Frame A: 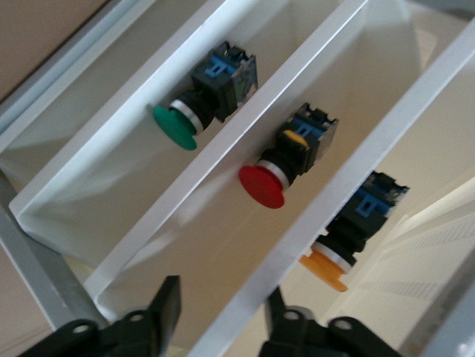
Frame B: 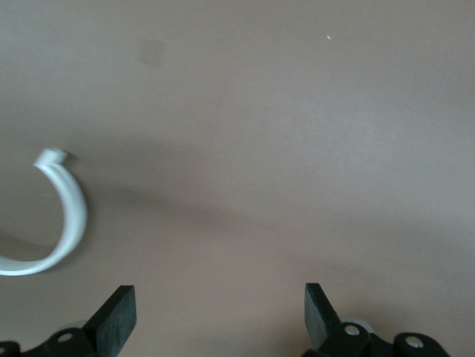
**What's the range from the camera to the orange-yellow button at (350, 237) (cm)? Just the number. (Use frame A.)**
19.9

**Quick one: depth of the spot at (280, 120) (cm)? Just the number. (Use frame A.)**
19.9

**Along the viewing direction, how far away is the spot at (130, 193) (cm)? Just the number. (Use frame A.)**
22.3

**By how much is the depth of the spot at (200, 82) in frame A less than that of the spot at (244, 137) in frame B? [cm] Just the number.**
16.8

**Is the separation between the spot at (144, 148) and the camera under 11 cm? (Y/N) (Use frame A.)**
N

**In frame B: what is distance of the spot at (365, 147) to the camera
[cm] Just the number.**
37.6

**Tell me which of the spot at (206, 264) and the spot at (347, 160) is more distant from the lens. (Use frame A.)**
spot at (206, 264)

